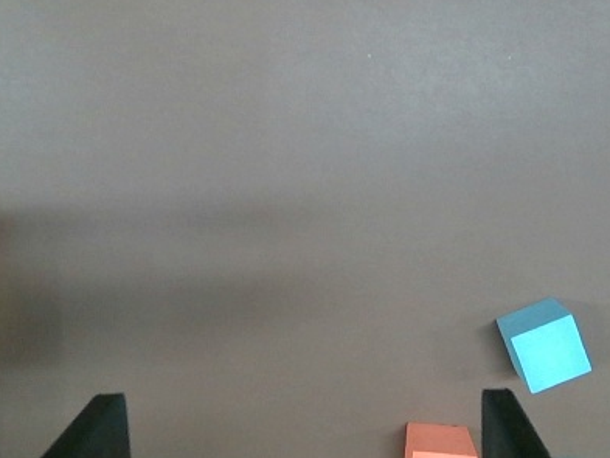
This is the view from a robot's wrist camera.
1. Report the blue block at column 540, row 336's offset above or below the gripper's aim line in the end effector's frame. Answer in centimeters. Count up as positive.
-13.1
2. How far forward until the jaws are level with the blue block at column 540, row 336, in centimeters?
38.0
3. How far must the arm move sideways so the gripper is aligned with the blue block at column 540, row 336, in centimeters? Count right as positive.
19.6
